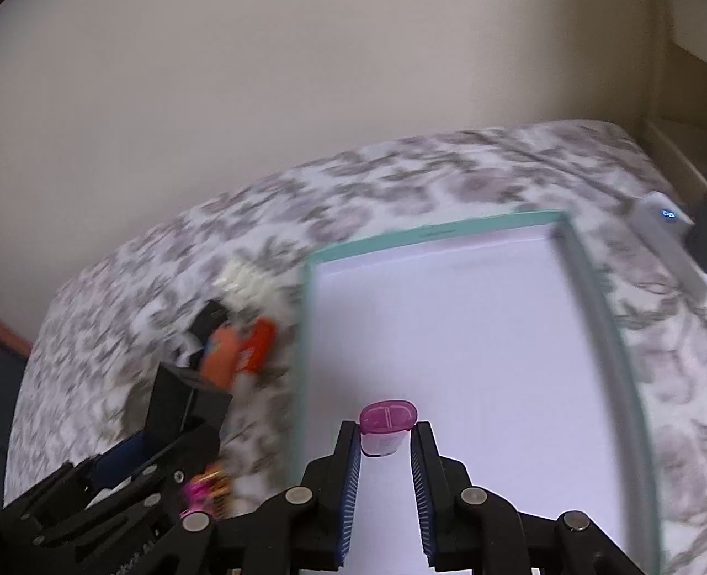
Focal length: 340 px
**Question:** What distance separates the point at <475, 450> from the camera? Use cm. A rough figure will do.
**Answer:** 19

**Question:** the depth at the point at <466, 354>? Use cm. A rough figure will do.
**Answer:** 23

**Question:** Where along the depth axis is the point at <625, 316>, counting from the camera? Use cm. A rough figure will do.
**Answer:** 20

